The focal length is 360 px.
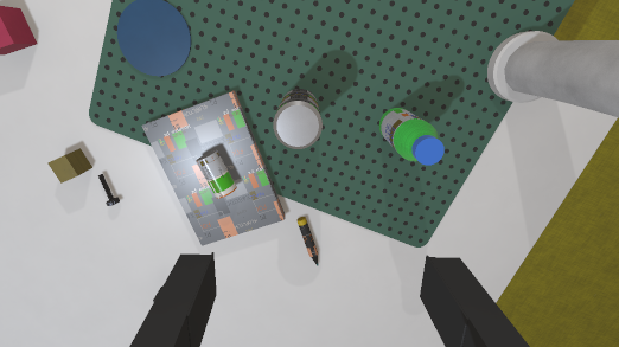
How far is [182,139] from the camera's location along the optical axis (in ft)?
1.649

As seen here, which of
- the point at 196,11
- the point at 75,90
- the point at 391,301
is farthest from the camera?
the point at 391,301

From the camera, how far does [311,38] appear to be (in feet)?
1.576

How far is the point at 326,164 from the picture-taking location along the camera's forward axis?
21.17 inches

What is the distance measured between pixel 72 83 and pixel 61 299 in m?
0.383

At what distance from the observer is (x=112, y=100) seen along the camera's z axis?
50.1 cm

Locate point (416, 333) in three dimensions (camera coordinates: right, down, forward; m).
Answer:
(0.190, 0.284, 0.646)

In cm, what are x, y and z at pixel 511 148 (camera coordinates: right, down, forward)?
(29.4, -3.7, 53.7)

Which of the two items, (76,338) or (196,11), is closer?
(196,11)

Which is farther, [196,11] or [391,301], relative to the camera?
[391,301]

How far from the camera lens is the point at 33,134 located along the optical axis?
0.518 m

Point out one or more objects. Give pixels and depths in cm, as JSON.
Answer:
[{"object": "bottle", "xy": [412, 136], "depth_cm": 40.2}, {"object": "coaster", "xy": [154, 37], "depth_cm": 47.2}, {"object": "marker", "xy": [307, 238], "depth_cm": 56.4}, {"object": "book", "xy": [237, 155], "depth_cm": 51.2}, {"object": "battery", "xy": [216, 174], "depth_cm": 48.7}, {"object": "can", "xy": [298, 120], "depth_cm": 38.1}]

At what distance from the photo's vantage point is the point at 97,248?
582 mm

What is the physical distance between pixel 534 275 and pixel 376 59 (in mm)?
1459

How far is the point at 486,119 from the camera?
520 millimetres

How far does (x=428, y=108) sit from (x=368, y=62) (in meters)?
0.108

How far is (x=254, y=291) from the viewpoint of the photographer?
61.4 centimetres

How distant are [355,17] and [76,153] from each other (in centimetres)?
44.0
